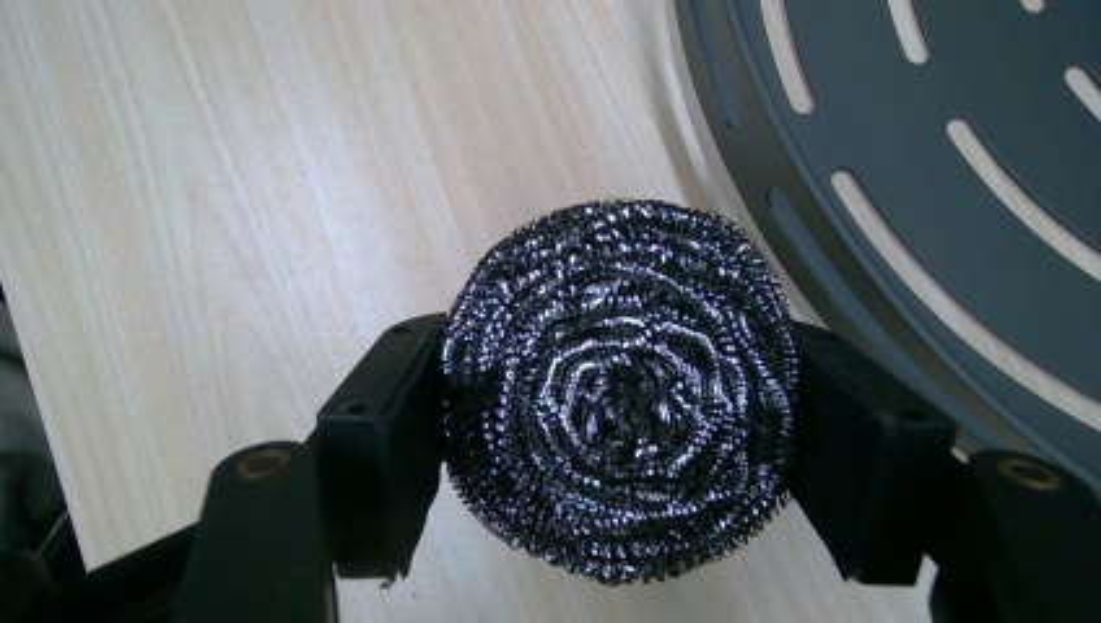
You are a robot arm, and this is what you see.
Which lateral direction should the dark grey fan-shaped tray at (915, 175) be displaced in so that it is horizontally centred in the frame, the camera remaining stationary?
left
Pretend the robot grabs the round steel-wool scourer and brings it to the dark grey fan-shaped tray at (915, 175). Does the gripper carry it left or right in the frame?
right
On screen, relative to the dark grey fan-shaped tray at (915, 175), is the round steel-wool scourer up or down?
down
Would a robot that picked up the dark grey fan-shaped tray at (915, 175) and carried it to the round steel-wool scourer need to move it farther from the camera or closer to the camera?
closer
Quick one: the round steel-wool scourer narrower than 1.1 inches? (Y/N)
N
